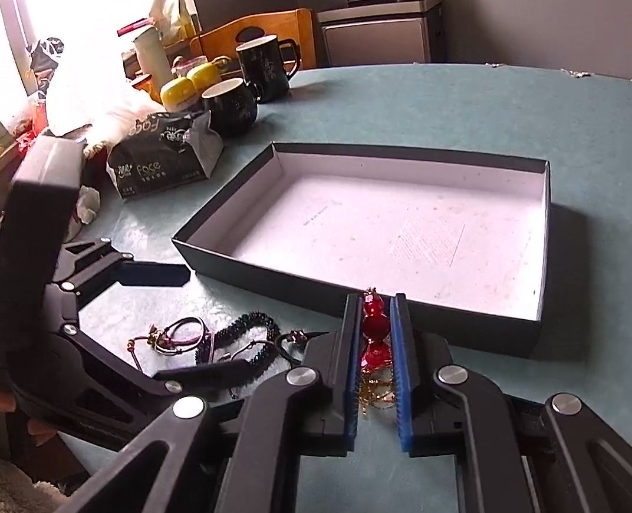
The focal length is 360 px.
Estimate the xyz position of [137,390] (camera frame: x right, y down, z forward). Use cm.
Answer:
(-8.0, 6.0, 14.0)

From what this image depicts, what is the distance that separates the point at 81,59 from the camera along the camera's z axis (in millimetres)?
407

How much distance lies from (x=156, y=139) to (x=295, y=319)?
325mm

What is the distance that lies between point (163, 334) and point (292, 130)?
1.153 ft

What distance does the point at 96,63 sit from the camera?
429 millimetres

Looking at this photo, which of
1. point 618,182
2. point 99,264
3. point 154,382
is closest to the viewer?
point 154,382

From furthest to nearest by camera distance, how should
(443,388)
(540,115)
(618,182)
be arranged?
(540,115), (618,182), (443,388)

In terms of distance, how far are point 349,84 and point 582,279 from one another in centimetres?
53.3

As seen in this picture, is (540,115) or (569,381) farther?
(540,115)

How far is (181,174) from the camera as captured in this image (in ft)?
1.504

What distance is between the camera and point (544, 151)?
0.329 m

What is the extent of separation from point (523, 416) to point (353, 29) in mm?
1309

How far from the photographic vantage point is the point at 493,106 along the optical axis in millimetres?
428

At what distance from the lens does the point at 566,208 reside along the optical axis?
263 mm

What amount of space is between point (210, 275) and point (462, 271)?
0.213m

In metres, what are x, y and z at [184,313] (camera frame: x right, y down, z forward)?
(-0.115, 0.050, 0.300)

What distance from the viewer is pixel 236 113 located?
515mm

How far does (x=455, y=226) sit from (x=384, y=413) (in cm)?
16.6

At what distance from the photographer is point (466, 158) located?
29.4cm

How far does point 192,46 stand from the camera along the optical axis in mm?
921

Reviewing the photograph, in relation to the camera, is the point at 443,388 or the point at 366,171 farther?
the point at 366,171

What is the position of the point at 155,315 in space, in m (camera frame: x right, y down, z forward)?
(-0.147, 0.055, 0.306)

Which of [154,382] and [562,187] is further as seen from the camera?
[562,187]
